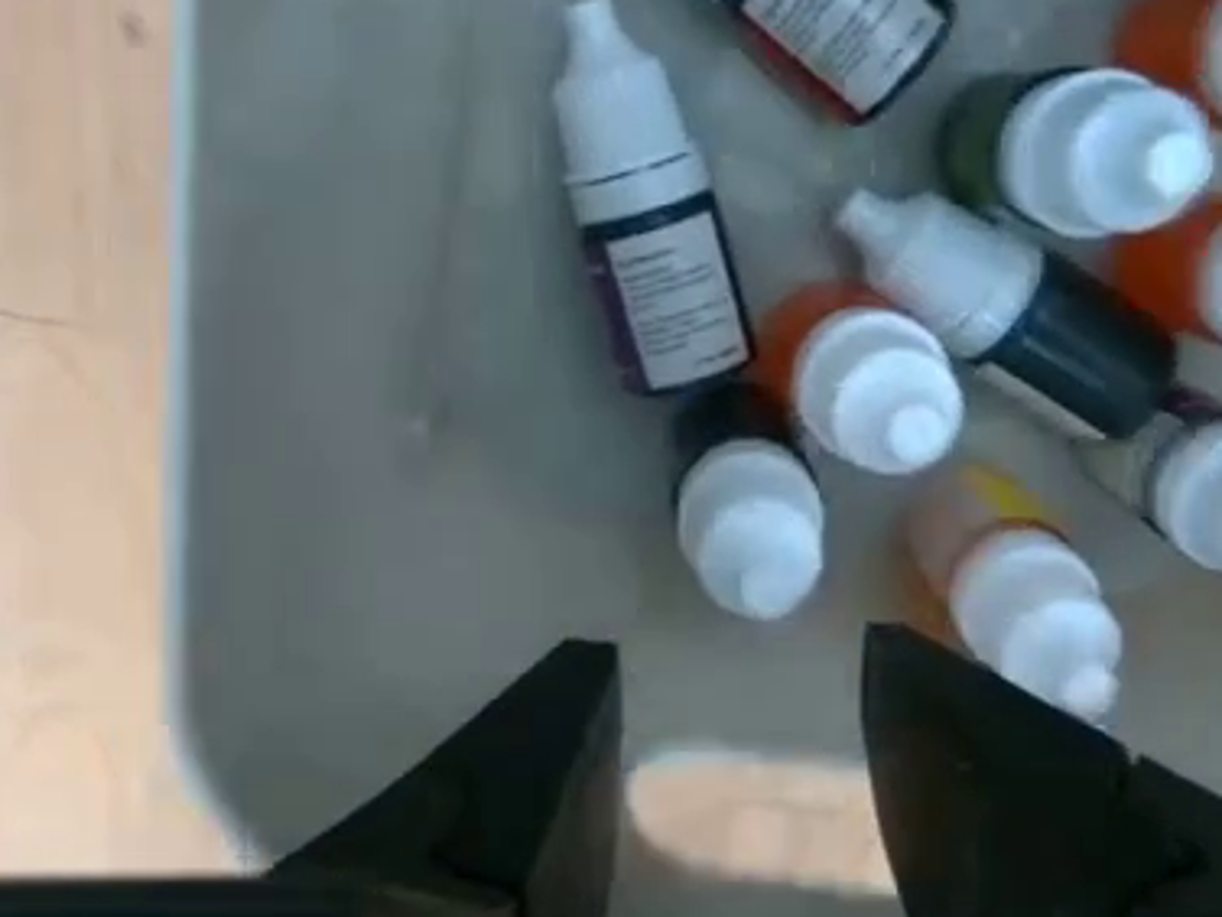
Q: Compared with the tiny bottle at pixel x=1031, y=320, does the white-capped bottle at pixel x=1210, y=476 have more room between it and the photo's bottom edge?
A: No
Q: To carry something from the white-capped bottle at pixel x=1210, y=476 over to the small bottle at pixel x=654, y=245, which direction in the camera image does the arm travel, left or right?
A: Left
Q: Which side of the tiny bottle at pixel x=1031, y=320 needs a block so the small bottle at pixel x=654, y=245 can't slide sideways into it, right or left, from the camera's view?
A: Left
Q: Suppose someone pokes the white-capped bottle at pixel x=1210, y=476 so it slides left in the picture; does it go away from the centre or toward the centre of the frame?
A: Toward the centre
